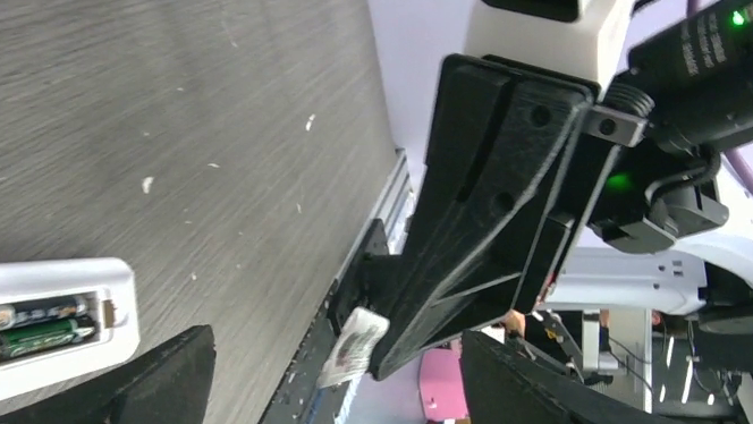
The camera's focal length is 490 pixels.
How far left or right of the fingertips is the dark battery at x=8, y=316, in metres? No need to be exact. 0.12 left
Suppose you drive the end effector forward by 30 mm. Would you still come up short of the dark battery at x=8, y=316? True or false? False
